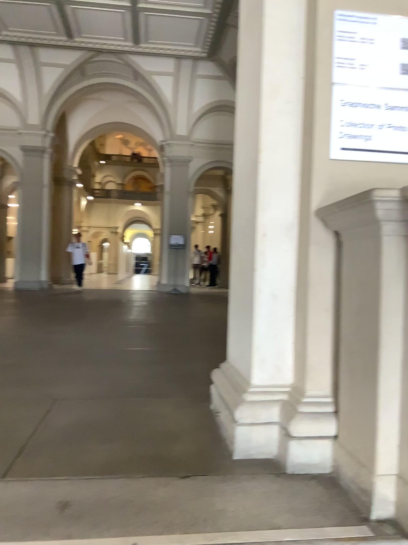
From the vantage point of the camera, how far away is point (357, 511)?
4.76 ft

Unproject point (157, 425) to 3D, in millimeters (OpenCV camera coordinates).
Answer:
(-220, 764, 2182)

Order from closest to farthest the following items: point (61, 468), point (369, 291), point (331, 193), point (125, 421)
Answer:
point (369, 291) → point (61, 468) → point (331, 193) → point (125, 421)

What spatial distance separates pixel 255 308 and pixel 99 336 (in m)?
3.07

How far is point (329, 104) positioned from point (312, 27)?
40cm

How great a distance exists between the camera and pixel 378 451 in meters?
1.46

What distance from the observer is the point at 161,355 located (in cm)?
389

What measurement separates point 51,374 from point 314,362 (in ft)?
6.46

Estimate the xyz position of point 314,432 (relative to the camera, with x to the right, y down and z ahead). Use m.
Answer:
(0.43, 0.63, 1.74)

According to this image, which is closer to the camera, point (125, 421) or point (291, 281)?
point (291, 281)

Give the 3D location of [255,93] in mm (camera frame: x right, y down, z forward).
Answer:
(224, -744, 1959)

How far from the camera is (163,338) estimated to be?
476 cm

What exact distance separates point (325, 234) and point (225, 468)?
3.30 feet

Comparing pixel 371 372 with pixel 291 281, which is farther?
pixel 291 281

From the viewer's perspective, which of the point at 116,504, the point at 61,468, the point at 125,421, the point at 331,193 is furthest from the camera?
the point at 125,421

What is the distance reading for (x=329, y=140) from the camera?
6.01 ft

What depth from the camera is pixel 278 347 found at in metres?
1.95

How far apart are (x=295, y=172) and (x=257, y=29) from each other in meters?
0.64

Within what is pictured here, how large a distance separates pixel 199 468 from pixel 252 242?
931mm

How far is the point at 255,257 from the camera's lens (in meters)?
1.95

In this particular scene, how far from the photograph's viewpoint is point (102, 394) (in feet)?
8.79

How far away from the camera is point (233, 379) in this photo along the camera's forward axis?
2172mm
